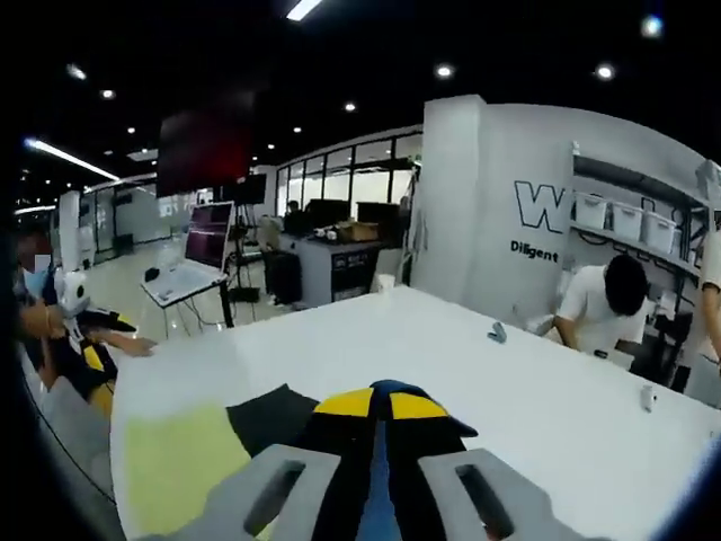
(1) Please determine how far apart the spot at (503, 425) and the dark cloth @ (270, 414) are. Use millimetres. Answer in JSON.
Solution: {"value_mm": 444}
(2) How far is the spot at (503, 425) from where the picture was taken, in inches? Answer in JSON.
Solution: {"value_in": 14.2}
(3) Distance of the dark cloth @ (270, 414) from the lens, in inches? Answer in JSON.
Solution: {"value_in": 14.0}
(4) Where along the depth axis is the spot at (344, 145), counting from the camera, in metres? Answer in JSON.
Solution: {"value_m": 4.307}
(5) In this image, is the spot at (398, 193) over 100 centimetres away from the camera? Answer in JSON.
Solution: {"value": true}
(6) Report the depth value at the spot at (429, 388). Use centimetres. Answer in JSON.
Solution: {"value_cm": 48.1}
